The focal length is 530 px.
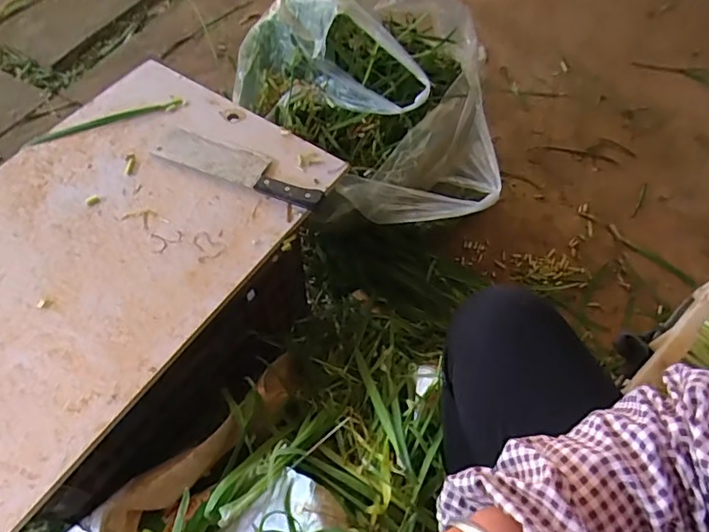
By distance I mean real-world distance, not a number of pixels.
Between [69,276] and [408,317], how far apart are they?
0.56 m

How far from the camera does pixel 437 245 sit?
3.750 ft

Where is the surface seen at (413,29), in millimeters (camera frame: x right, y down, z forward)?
(135, -533, 1184)

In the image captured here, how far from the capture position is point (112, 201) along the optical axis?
2.508ft

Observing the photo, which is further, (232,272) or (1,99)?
(1,99)

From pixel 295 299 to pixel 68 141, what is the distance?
0.42m

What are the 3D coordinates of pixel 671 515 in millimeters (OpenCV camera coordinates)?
(196, 155, 320)

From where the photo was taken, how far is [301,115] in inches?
39.87

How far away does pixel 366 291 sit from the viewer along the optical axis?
102.2 cm

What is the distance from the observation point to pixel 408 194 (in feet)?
2.78

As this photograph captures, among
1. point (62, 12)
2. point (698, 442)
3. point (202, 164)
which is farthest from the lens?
point (62, 12)

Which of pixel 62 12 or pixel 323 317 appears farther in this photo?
pixel 62 12

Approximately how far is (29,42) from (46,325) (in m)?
1.25

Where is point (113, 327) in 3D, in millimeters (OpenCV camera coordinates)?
(-293, 75, 656)

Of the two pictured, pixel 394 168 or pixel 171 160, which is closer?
pixel 171 160

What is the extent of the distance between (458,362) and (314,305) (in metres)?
0.48

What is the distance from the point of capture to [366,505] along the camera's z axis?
0.62 m

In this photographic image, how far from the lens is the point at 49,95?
4.563 feet

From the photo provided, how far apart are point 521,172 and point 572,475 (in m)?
1.06

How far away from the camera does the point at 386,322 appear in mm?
938

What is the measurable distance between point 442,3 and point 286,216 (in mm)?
607

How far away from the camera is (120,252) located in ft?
2.35

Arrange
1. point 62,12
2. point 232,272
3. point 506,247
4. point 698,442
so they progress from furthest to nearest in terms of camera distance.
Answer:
point 62,12
point 506,247
point 232,272
point 698,442
